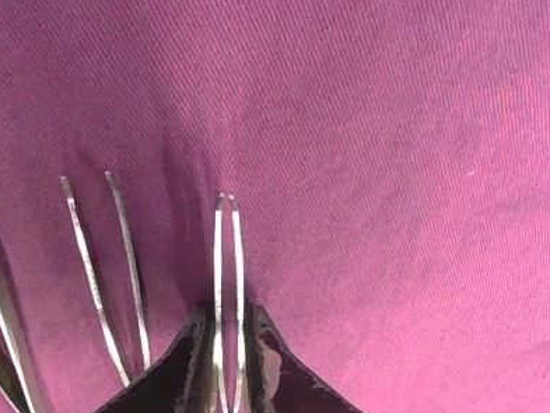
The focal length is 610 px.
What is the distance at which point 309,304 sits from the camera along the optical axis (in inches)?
5.99

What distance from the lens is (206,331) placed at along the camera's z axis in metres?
0.123

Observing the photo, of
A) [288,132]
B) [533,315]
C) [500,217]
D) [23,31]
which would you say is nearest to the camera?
[23,31]

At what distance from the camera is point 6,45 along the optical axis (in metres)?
0.096

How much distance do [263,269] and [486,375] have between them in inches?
3.81

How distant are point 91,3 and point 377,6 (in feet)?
0.159

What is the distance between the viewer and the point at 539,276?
0.551ft

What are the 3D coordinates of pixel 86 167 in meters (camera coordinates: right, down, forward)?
(-0.036, -0.007, 0.113)

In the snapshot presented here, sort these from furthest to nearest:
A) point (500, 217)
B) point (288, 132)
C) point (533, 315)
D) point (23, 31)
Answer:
point (533, 315)
point (500, 217)
point (288, 132)
point (23, 31)

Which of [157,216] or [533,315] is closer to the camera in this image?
[157,216]

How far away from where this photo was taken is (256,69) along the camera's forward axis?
0.110 metres

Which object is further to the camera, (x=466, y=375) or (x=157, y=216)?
(x=466, y=375)

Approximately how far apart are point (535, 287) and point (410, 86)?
0.083 metres

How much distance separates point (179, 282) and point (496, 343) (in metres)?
0.104

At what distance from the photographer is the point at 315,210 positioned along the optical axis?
0.134 metres

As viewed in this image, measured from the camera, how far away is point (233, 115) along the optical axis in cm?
11.4

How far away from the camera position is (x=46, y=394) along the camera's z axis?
14.9cm

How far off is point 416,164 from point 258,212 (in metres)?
0.036

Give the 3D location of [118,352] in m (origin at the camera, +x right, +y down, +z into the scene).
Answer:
(-0.039, 0.036, 0.144)

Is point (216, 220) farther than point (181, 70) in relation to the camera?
Yes

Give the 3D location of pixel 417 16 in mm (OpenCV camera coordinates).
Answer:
(25, -34, 112)

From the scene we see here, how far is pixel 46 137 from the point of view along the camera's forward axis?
0.351 feet
